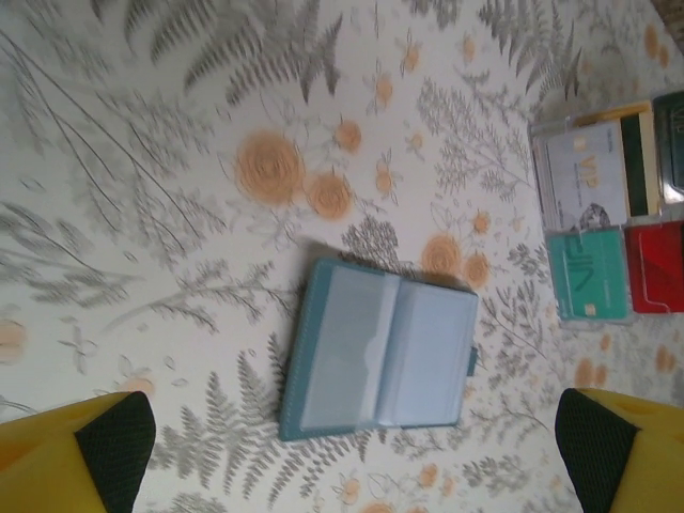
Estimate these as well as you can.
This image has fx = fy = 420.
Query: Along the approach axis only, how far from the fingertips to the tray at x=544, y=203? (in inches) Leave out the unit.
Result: 11.3
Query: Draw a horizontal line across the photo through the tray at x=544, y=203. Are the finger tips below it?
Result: Yes.
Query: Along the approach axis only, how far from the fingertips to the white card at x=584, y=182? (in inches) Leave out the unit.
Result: 10.9
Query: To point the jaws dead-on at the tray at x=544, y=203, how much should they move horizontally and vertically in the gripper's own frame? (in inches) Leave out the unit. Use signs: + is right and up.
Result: (+6.9, -1.9)
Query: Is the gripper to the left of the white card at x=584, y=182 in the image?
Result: Yes.
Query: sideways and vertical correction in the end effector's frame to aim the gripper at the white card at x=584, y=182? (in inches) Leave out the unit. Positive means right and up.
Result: (+7.9, -1.0)
